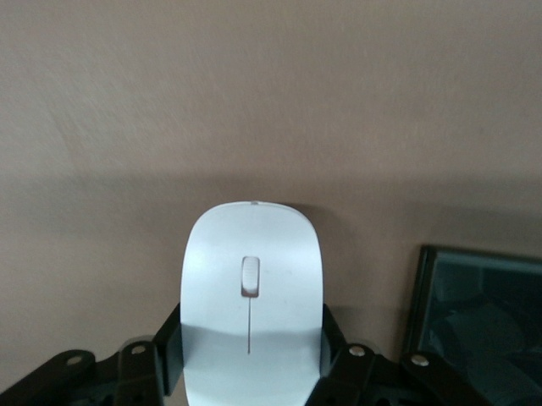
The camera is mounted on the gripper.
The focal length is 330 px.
The real-world distance between the point at x=444, y=162 and the phone @ x=474, y=314 is approximately 65 mm.
Between the point at x=279, y=172 and the point at x=226, y=253, the one closer to the camera is the point at x=226, y=253.
The distance between the lens and the phone @ x=474, y=314 is 135 mm.
Between the point at x=16, y=206 and the mouse @ x=252, y=288, the lens is nearest to the mouse @ x=252, y=288.
Taking depth into account, the mouse @ x=252, y=288 and the point at x=199, y=153 are 66 mm apart.
